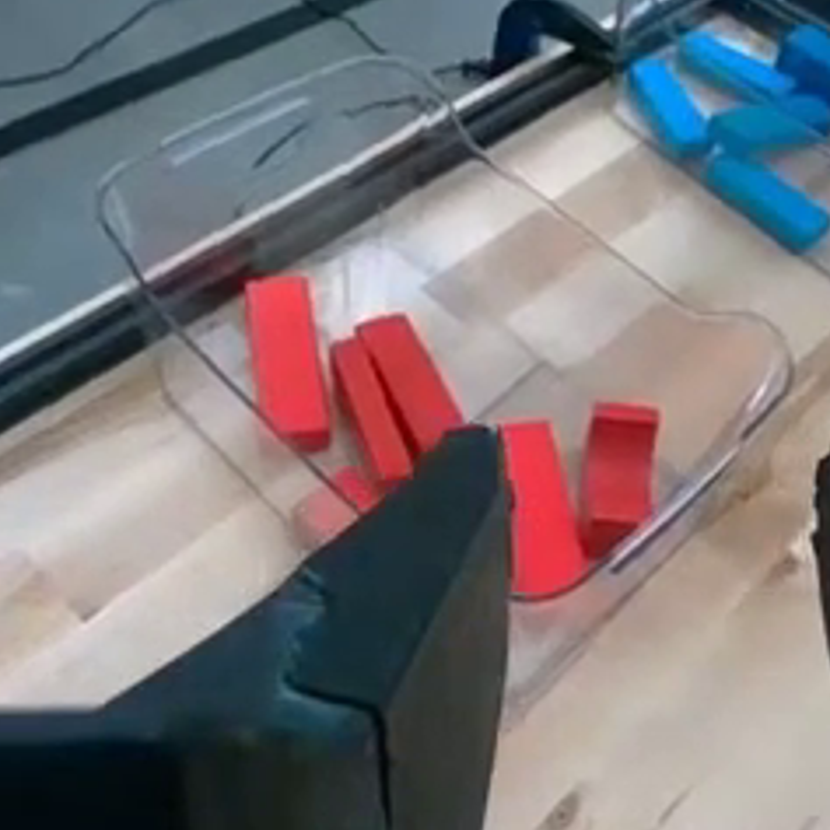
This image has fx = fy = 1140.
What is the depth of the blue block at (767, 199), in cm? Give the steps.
True size ≈ 7.7 cm
Edges: (713, 157), (817, 239)
Size in the image = √((817 − 713)² + (239 − 157)²) = 132 px
Distance from the camera = focal length × true size / size in the image = 1140 × 7.7 / 132 = 66.5 cm
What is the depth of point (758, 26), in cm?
77.9
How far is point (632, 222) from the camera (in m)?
0.63
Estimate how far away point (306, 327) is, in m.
0.53
